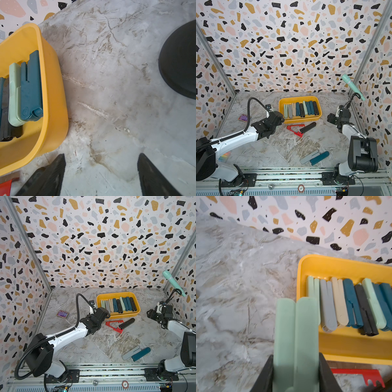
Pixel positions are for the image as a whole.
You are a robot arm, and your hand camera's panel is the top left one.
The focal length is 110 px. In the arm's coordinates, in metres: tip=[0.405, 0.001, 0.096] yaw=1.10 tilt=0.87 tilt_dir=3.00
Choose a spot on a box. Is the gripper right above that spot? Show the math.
Box: pixel (55, 101)
Going straight down, the gripper lands at: (121, 151)
Gap right in the picture: about -0.088 m
Gap up in the picture: about 0.067 m
Picture right, in the arm's axes = (cos(yaw), sin(yaw)) = (cos(1.10), sin(1.10)) = (0.454, 0.891)
Picture up, in the arm's axes = (-sin(yaw), cos(yaw)) = (-0.891, 0.454)
Move = gap right * picture right + gap up * picture up = -0.088 * (0.454, 0.891) + 0.067 * (-0.891, 0.454) = (-0.100, -0.048) m
Target = tip + move = (0.405, 0.001) + (-0.100, -0.048) = (0.305, -0.047) m
Length of the move = sqrt((-0.100)^2 + (-0.048)^2) = 0.111 m
Lined up (within 0.02 m)? 0.111 >= 0.02, so no
